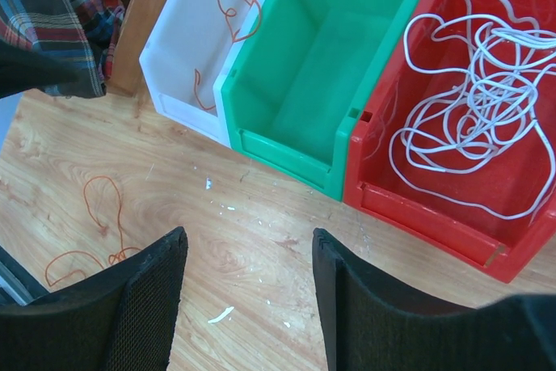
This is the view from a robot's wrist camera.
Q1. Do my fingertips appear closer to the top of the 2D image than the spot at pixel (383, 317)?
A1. yes

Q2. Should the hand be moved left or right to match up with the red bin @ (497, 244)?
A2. right

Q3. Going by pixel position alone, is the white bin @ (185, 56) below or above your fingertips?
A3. above

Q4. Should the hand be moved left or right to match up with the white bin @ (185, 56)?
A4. left

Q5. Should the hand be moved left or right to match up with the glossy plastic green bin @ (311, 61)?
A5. right

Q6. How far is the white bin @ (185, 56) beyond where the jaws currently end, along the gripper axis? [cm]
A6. 27.7 cm

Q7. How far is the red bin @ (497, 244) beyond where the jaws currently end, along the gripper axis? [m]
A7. 0.030 m

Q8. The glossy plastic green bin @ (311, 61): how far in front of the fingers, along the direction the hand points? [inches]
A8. 9.4 in

